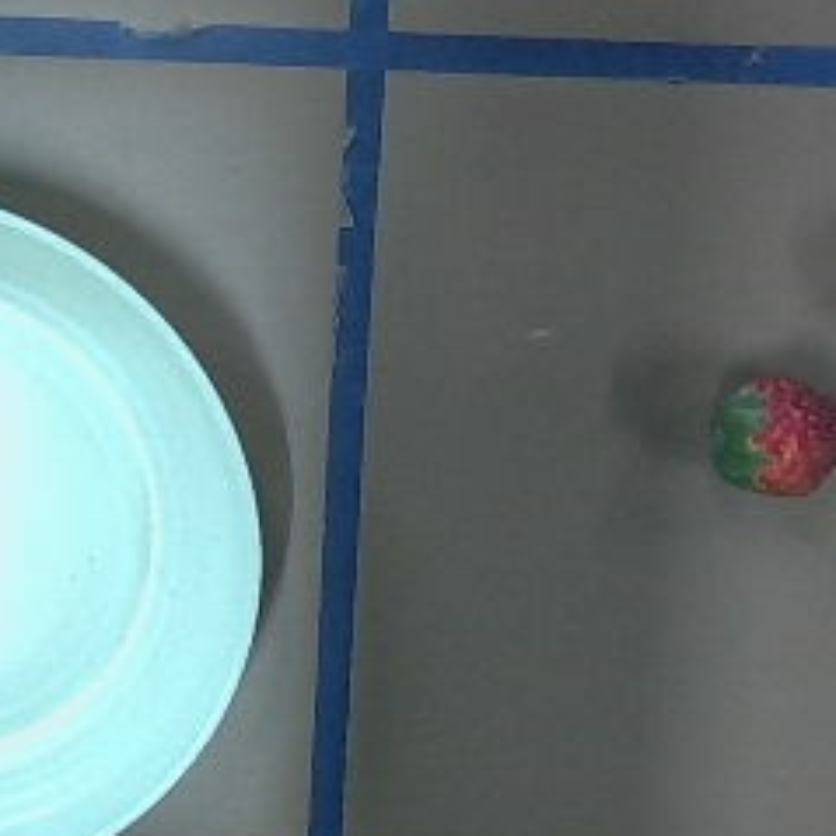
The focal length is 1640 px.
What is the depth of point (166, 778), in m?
0.448
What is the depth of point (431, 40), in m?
0.420
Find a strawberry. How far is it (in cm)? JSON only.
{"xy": [778, 431], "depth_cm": 41.9}
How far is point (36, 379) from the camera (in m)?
0.436
